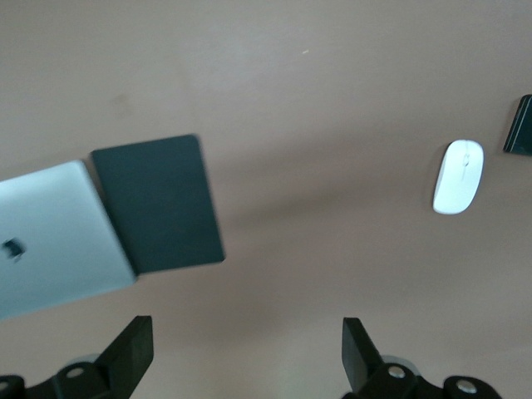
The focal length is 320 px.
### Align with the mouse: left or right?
Right.

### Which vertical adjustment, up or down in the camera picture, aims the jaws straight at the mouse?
Up.

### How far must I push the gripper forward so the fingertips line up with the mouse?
12.5 in.

